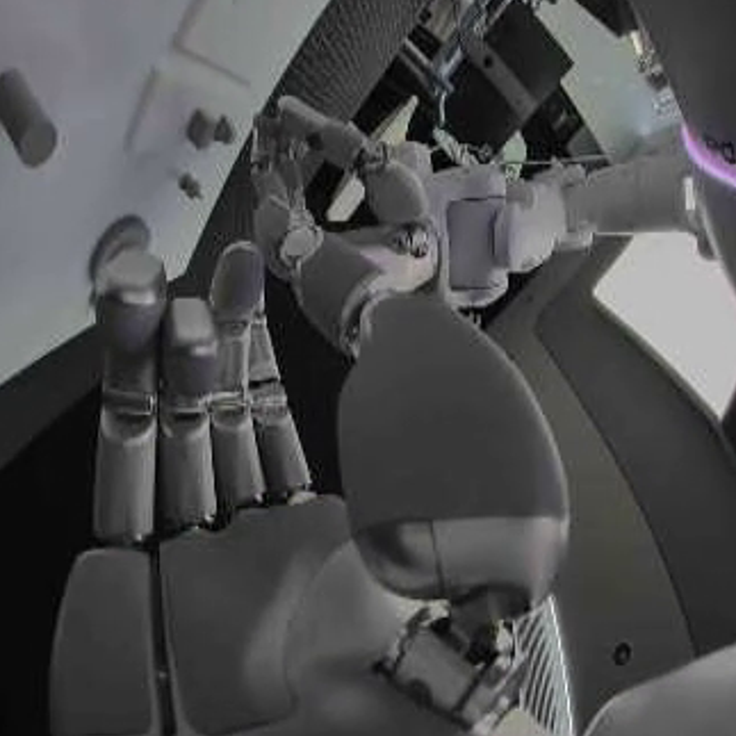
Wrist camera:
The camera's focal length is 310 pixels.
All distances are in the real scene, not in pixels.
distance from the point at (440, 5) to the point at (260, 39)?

61.9 in

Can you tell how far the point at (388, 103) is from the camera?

67.7 in

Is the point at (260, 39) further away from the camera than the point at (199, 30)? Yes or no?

yes

